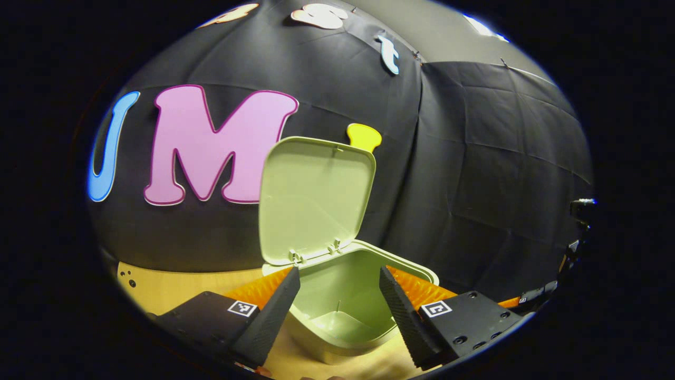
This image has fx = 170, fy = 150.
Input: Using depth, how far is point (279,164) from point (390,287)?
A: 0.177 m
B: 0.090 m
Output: A
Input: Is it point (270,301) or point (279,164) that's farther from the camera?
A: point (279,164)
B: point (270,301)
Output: A
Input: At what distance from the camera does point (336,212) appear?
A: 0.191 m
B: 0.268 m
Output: B
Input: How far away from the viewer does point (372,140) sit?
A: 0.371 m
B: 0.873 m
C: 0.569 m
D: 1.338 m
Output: C
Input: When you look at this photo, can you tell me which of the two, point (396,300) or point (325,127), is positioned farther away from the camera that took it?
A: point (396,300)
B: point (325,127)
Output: B
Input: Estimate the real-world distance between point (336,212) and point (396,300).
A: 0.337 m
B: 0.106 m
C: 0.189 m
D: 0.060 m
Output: C
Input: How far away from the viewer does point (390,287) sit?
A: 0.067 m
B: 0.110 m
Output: B
